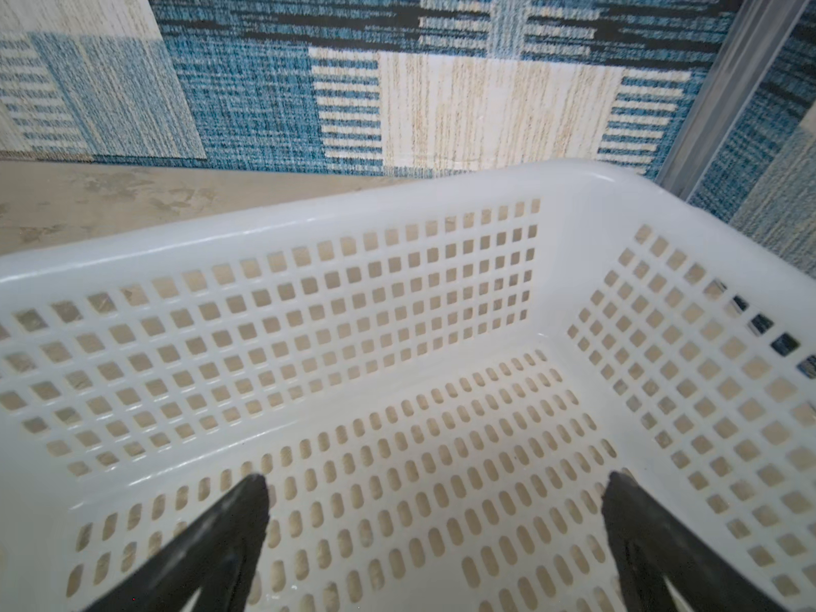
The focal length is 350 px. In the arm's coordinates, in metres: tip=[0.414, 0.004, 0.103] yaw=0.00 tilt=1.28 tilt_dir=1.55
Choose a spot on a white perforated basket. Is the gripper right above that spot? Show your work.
White perforated basket: at (433, 349)
Spot straight below the gripper: (424, 571)
Error right in the image ≈ 0.004 m
Error up in the image ≈ 0.102 m
Image right, in the arm's axes = (cos(yaw), sin(yaw)) = (cos(0.00), sin(0.00)) = (1.000, 0.000)
Image up, in the arm's axes = (-sin(yaw), cos(yaw)) = (0.000, 1.000)
Move = error right · image right + error up · image up = 0.004 · (1.000, 0.000) + 0.102 · (0.000, 1.000) = (0.004, 0.102) m
Goal = tip + move = (0.414, 0.004) + (0.004, 0.102) = (0.418, 0.106) m
Length of the move = √(0.004² + 0.102²) = 0.102 m
Lined up (within 0.02 m)? 0.102 ≥ 0.02, so no
